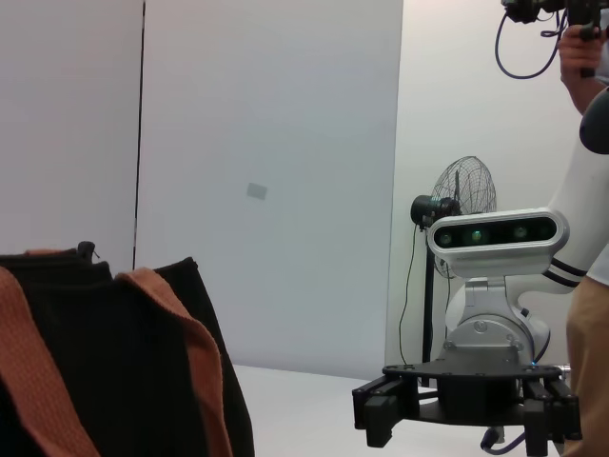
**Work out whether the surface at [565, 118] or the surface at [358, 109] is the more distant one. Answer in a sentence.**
I'd go with the surface at [565, 118].

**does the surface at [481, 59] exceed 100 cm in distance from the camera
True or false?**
True

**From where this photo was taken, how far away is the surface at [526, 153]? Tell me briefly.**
Roughly 194.5 cm from the viewpoint.

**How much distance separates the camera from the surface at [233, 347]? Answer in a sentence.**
Its depth is about 89.6 cm.

